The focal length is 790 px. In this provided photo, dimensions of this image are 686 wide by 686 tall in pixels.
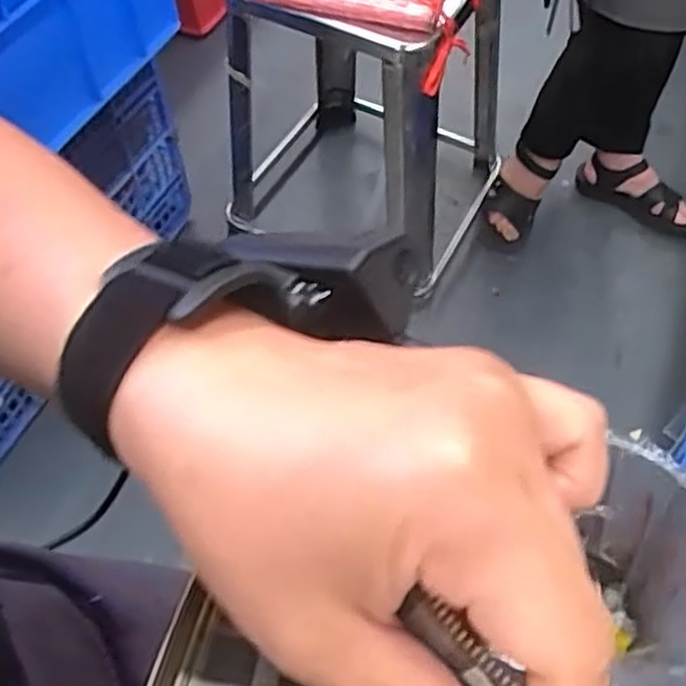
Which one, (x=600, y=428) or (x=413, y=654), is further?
(x=600, y=428)

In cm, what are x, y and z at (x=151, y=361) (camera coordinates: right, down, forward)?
(-4.5, 0.3, 20.2)

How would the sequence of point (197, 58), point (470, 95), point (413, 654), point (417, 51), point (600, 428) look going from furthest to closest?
point (197, 58), point (470, 95), point (417, 51), point (600, 428), point (413, 654)

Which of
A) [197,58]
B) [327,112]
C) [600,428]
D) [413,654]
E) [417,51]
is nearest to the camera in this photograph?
[413,654]

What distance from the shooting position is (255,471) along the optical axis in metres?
0.177

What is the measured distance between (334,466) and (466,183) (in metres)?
1.424

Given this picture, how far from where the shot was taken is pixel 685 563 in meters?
0.878

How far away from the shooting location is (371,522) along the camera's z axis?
15.8 cm

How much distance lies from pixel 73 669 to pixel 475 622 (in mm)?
258

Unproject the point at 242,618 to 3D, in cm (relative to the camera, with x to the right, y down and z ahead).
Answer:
(-2.0, 5.8, 18.4)

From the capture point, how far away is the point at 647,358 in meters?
1.398

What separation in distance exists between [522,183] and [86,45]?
2.432 ft

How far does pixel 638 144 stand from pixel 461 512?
1276mm

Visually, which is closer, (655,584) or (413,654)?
(413,654)

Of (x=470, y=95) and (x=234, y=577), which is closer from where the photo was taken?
(x=234, y=577)

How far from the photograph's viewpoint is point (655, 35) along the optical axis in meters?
0.900

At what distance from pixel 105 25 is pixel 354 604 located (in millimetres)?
927

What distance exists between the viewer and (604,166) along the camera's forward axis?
4.507ft

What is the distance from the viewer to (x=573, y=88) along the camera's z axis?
1.140 m

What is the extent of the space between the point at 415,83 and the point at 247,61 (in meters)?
0.251

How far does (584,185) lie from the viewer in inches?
55.85

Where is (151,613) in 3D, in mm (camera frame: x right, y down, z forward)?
(-87, 126, 416)

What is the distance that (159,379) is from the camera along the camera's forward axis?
199 millimetres
